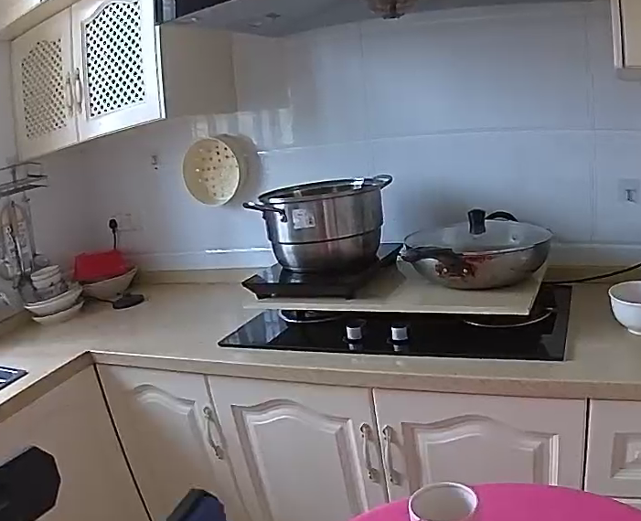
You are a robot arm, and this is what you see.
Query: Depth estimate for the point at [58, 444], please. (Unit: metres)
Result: 1.28m
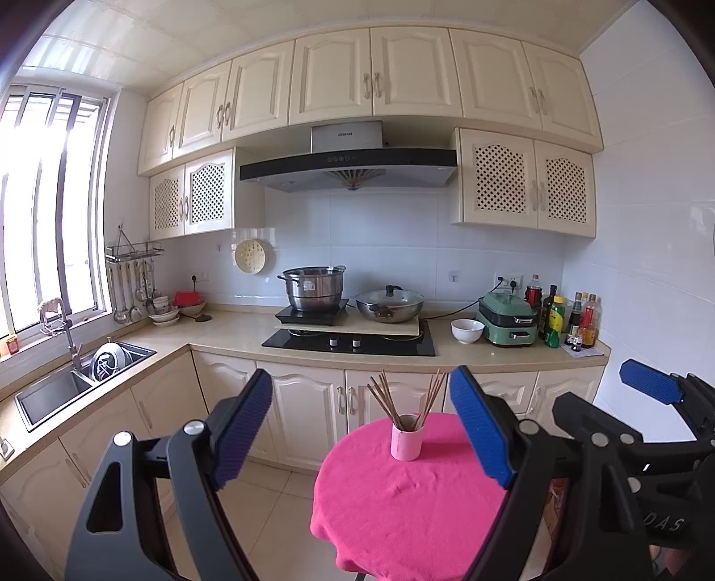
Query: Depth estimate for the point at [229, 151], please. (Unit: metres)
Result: 1.19m
